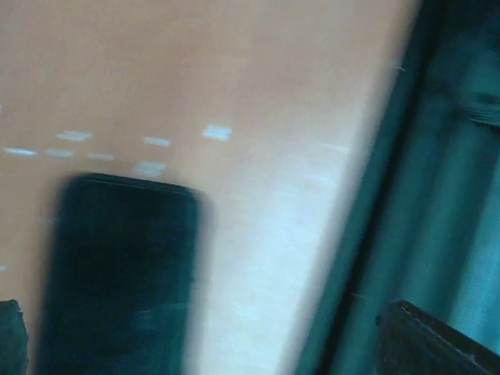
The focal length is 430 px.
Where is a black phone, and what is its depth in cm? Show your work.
Pixel: (117, 295)
Edges: (43, 300), (187, 316)
Span in pixels = sqrt((187 - 43)**2 + (316 - 300)**2) = 145 px
Actual span ~ 7.3 cm
Depth = focal length * actual span / span in pixels = 430 * 7.3 / 145 = 21.6 cm
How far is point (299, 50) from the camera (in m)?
0.232
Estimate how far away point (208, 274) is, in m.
0.220
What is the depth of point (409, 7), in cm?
24.2
